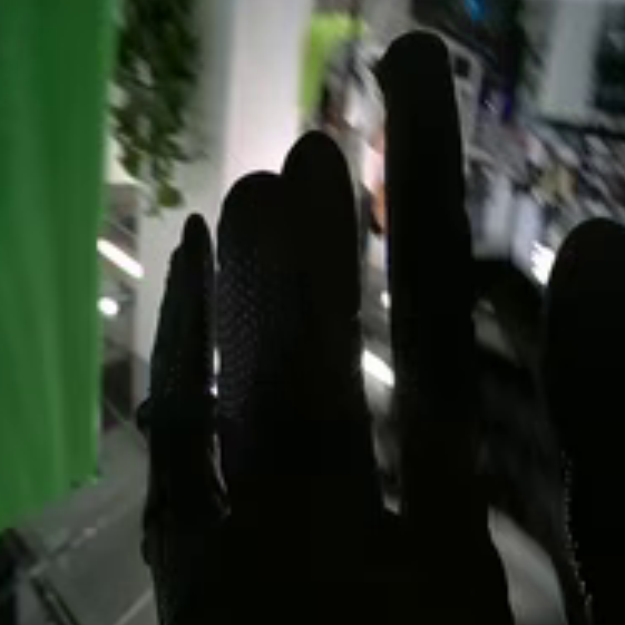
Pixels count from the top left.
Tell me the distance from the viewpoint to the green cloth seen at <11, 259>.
1.082 metres
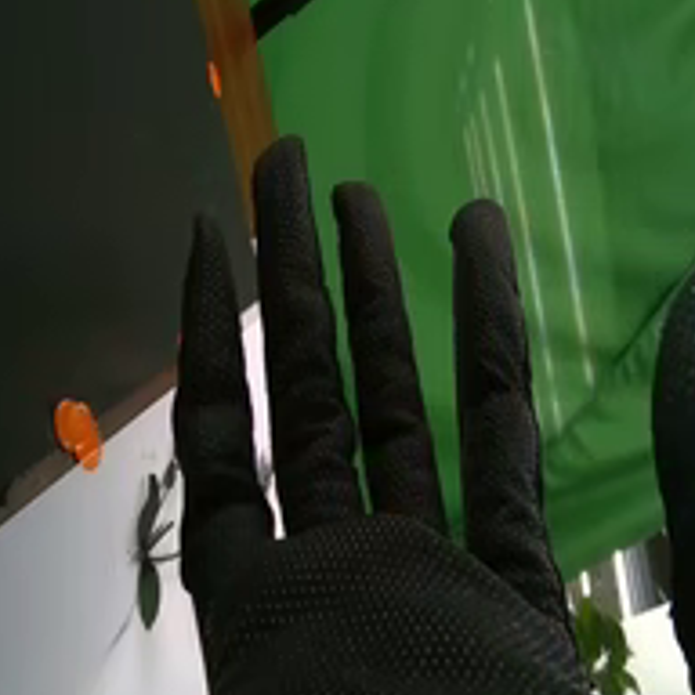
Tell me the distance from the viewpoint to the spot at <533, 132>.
1.240 metres
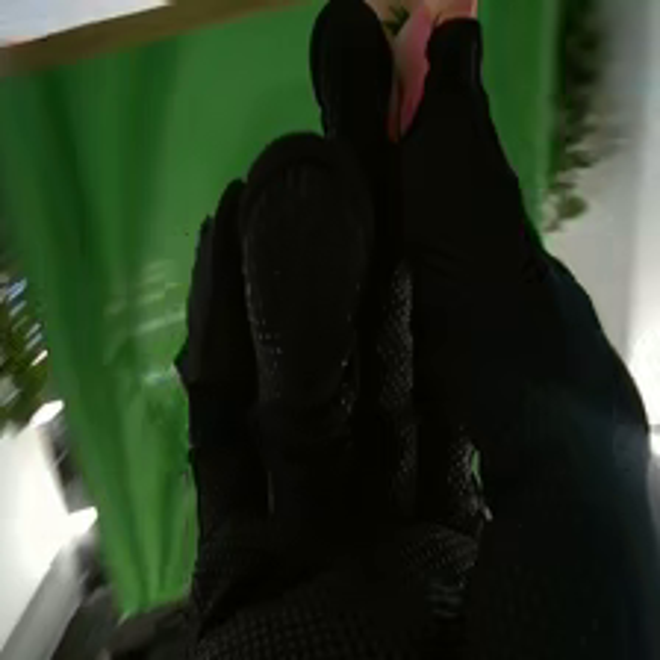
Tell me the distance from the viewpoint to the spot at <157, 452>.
1.249 metres
